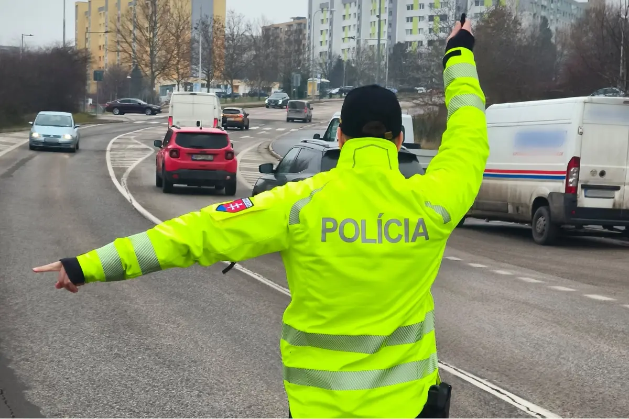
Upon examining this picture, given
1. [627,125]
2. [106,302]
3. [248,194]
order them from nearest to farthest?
[106,302]
[627,125]
[248,194]

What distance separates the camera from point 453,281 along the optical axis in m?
11.3

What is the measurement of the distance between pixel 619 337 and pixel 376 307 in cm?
615

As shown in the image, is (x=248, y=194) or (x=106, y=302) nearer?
(x=106, y=302)

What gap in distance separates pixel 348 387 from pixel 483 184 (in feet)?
53.2

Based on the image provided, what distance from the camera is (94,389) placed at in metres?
5.89

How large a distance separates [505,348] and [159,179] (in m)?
18.0

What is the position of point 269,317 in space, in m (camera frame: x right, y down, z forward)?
(-0.43, 1.05, 8.51)

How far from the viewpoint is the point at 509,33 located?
133 ft

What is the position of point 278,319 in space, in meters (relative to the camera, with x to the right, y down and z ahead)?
(-0.35, 1.05, 8.41)

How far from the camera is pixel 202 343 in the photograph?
7.33 meters

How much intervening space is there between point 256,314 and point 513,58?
3300cm

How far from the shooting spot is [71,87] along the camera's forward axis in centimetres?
5903

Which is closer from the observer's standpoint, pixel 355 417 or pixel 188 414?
pixel 355 417

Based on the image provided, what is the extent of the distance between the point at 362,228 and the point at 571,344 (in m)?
5.65

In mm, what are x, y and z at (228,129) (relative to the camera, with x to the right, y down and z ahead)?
(-6072, -5629, 61750)

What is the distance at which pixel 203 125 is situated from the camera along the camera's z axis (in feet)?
133

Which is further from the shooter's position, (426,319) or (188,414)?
(188,414)

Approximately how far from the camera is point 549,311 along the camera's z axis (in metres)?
9.38

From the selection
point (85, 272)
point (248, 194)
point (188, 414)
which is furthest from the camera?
point (248, 194)

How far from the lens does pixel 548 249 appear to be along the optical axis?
15.9 m

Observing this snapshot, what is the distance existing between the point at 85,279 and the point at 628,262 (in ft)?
43.5

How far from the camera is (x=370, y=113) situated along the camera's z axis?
2.71 metres
